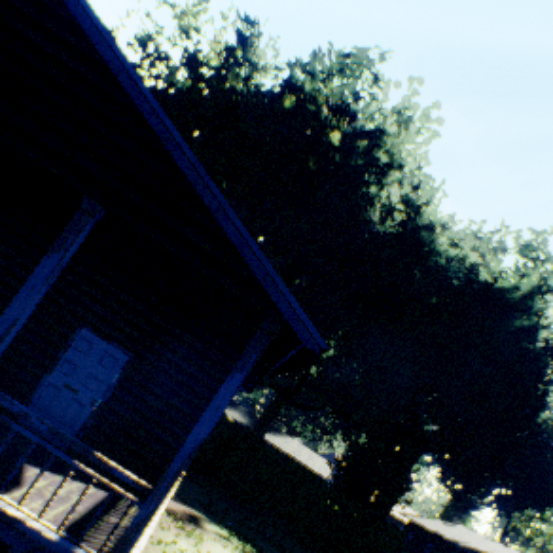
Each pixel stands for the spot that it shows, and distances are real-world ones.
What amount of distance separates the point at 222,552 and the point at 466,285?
2917 cm

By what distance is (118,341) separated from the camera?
39.2ft

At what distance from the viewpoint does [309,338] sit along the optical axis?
22.1ft

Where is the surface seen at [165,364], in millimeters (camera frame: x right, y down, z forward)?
(-2165, 1799, 11939)

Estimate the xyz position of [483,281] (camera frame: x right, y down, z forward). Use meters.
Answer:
(13.78, 0.51, 39.98)

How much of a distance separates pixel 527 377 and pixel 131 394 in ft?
98.8

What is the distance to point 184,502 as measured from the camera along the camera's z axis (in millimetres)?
19794

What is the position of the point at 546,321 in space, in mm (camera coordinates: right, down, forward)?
(18800, 3246, 41353)

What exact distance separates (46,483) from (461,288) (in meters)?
37.9

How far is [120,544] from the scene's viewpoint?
654cm

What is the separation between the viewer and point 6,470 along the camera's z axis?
8.11 meters

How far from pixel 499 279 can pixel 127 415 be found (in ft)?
106

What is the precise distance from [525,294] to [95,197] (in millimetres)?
37479

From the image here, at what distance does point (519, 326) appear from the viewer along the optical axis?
37830 mm

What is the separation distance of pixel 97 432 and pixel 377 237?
34.2m

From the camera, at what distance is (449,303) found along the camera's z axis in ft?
139

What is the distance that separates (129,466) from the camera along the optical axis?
37.5ft

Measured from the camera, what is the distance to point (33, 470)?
8.87 metres
